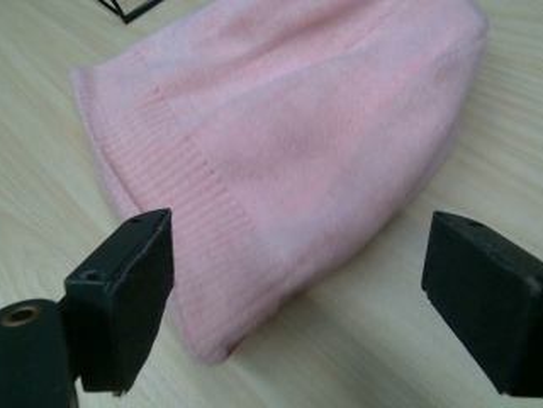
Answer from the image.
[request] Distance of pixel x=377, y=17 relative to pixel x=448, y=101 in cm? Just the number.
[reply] 6.9
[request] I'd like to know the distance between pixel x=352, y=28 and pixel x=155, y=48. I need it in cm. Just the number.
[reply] 11.3
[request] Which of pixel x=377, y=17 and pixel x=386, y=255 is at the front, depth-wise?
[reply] pixel x=386, y=255
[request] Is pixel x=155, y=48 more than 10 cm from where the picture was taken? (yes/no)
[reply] yes
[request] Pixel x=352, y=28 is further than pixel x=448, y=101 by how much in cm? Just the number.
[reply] 3.9
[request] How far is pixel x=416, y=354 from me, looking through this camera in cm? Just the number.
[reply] 14.6
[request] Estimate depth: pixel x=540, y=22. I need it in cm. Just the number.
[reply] 21.7
